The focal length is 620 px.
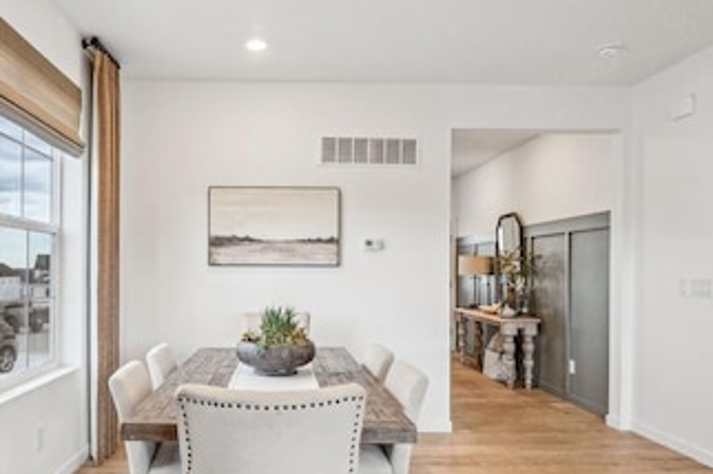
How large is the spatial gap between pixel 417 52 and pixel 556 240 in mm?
3063

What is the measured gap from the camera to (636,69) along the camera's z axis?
480cm

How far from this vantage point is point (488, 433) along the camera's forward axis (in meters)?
4.82

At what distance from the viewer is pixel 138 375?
256 centimetres

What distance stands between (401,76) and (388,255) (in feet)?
4.41

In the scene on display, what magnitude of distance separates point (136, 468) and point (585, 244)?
4.76 m

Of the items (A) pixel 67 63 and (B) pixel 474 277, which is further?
(B) pixel 474 277

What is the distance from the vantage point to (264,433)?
4.98ft

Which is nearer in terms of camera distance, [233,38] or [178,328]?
[233,38]

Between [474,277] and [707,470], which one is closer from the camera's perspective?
[707,470]

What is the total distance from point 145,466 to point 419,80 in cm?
358

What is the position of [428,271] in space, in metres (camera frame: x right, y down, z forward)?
(0.54, 0.28, 4.91)

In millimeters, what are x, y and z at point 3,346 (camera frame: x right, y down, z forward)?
(-1869, 579, 3049)

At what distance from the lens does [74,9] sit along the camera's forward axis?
3440 millimetres

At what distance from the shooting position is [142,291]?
458 centimetres

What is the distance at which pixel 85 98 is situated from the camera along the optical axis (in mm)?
3908

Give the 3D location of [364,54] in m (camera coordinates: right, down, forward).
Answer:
(0.03, -1.20, 4.23)

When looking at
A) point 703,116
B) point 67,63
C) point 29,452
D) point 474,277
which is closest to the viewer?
point 29,452

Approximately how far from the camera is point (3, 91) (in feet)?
8.57

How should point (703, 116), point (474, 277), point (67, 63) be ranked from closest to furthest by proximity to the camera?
1. point (67, 63)
2. point (703, 116)
3. point (474, 277)

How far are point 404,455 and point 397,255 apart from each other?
2.56 meters

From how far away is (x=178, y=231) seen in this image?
4654mm

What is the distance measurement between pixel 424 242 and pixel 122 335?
2428 millimetres
